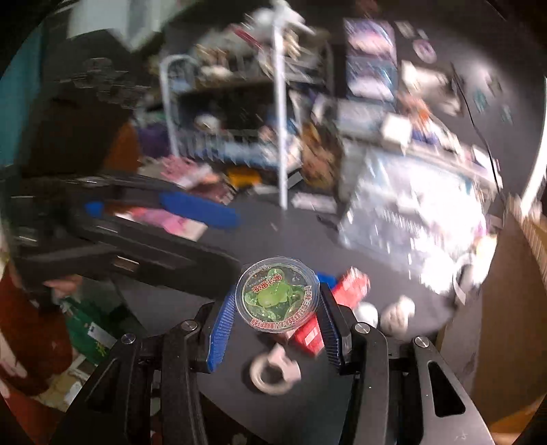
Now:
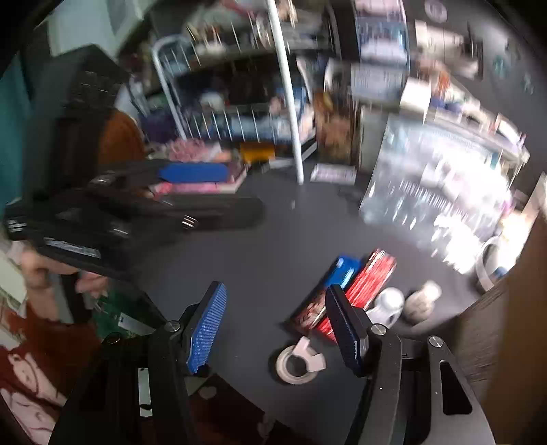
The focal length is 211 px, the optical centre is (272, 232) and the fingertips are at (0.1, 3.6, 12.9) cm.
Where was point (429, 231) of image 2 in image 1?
[404, 254]
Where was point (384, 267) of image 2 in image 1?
[359, 284]
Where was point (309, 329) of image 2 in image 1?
[286, 339]
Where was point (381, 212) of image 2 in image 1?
[359, 236]
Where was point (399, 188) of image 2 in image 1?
[377, 215]
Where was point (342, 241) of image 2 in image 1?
[320, 261]
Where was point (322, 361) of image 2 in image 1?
[298, 372]
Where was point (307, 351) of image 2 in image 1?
[284, 360]
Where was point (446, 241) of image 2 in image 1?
[422, 264]
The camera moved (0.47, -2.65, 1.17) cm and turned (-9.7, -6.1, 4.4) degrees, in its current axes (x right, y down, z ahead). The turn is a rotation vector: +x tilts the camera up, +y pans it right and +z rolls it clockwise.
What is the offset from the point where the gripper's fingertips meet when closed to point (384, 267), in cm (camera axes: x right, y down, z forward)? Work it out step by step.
Same point in image 1: (359, 284)
Lens distortion: noticeable, but triangulation still works here
With the camera's turn undone = (359, 284) rotated by (9.7, 6.1, -4.4) degrees = (387, 241)
Parallax in y = 241 - 267 = -26 px
Pixels from centre = 241 - 232 = 9 px
Depth = (focal length * move down - pixels from centre * move ahead) / parallax = (211 * (-2.65) - 9 * 1.17) / (-26) = (-559.15 - 10.53) / (-26) = -569.68 / (-26) = 21.9 cm
Right of the camera: about 13.1 cm
Down from the camera: about 4.1 cm
From the fingertips = (right, down, depth) - fingertips = (13.1, 4.1, 21.9) - (0.1, 3.6, 12.9) = (13.0, 0.5, 9.0) cm
Between the fingers? no
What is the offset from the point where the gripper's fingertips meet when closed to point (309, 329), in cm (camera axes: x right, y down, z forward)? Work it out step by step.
Same point in image 1: (286, 339)
Lens distortion: small
With the camera's turn undone = (286, 339) rotated by (9.7, 6.1, -4.4) degrees = (314, 296)
Parallax in y = 296 - 329 = -33 px
Pixels from centre = 296 - 232 = 64 px
Depth = (focal length * move down - pixels from centre * move ahead) / parallax = (211 * (-2.65) - 64 * 1.17) / (-33) = (-559.15 - 74.88) / (-33) = -634.03 / (-33) = 19.2 cm
Right of the camera: about 3.6 cm
Down from the camera: about 9.6 cm
From the fingertips = (right, down, depth) - fingertips = (3.6, 9.6, 19.2) - (0.1, 3.6, 12.9) = (3.5, 6.0, 6.3) cm
Between the fingers? no
